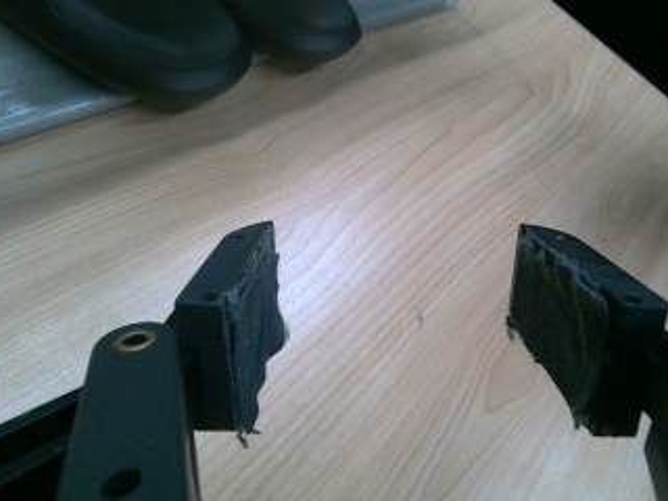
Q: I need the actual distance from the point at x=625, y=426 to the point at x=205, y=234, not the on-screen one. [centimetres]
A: 18.1 centimetres
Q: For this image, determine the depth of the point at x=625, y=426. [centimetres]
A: 7.3 centimetres
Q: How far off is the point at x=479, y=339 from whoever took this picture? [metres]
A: 0.235 metres
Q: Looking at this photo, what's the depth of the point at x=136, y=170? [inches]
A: 8.7 inches
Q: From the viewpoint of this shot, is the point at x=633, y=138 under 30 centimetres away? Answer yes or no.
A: no
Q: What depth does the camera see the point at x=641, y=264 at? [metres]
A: 0.317 metres
